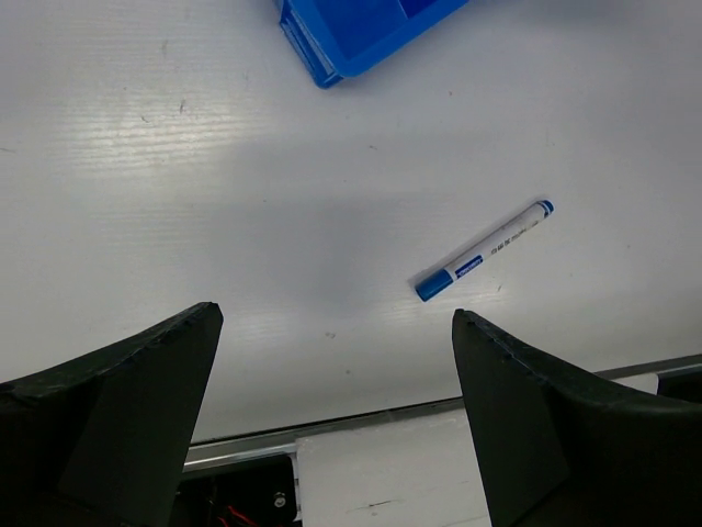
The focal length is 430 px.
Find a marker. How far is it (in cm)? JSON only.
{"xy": [540, 211], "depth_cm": 38.0}
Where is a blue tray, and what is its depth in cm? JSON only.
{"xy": [315, 27], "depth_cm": 23.5}
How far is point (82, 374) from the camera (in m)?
0.08
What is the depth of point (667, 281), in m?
0.45
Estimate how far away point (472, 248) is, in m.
0.38
